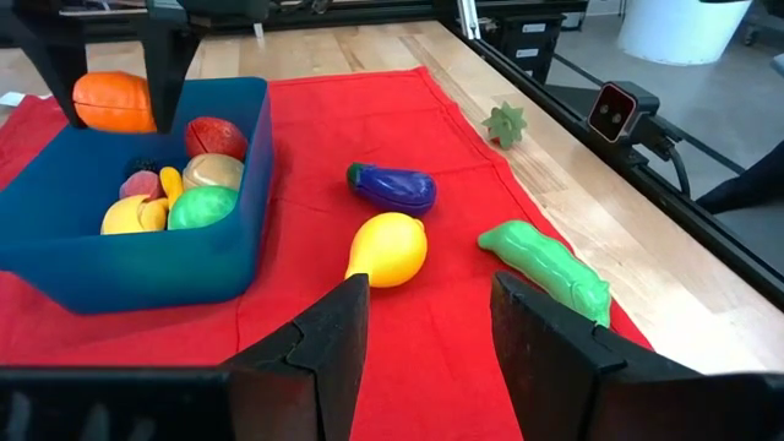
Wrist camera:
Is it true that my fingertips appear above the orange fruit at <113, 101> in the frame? no
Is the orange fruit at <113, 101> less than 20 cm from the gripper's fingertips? no
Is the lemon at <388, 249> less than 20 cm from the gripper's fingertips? yes
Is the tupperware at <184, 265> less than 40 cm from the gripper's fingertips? yes
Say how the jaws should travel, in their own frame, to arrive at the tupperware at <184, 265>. 12.2 cm to the left, then 3.6 cm down, then 9.2 cm forward
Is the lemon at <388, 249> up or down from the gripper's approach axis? down
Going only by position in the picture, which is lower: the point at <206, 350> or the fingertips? the point at <206, 350>
